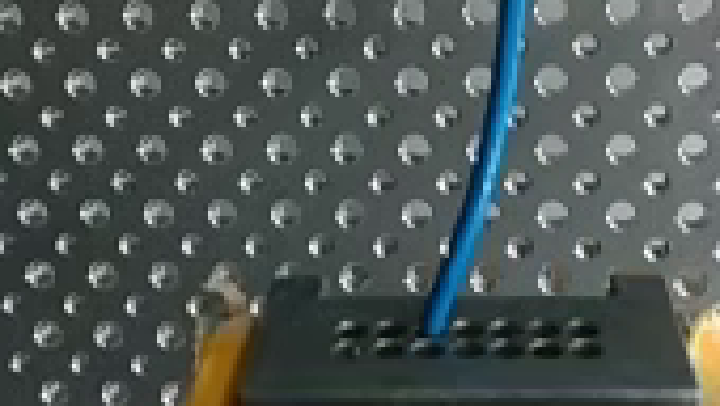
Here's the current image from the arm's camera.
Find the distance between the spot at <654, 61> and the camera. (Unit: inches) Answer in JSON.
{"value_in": 13.8}

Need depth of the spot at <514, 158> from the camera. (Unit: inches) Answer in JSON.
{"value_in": 14.4}

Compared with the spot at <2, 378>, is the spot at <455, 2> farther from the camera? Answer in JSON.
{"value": false}

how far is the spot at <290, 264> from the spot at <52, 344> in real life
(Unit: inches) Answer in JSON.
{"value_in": 3.3}

